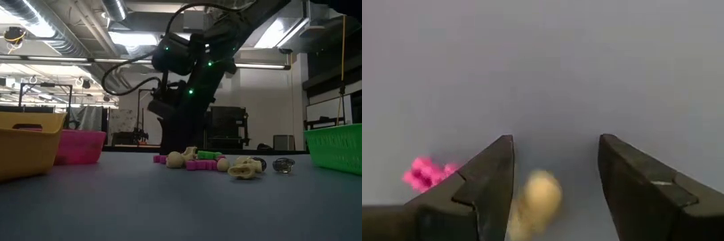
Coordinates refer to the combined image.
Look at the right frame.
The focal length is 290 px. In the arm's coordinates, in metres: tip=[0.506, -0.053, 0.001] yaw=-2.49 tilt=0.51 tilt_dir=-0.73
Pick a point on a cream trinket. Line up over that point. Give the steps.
Cream trinket: at (536, 201)
Spot straight below the gripper: (557, 150)
Gap right in the image ~ -0.008 m
Gap up in the image ~ -0.018 m
Image right, in the arm's axes = (cos(yaw), sin(yaw)) = (cos(-2.49), sin(-2.49)) = (-0.795, -0.606)
Image up, in the arm's axes = (-sin(yaw), cos(yaw)) = (0.606, -0.795)
Move = gap right * image right + gap up * image up = -0.008 * (-0.795, -0.606) + (-0.018) * (0.606, -0.795) = (-0.005, 0.019) m
Target = tip + move = (0.506, -0.053) + (-0.005, 0.019) = (0.501, -0.034) m
Distance to move = sqrt((-0.005)**2 + 0.019**2) = 0.01965 m
Lined up before moving (within 0.02 m)? 0.01965 < 0.02, so yes
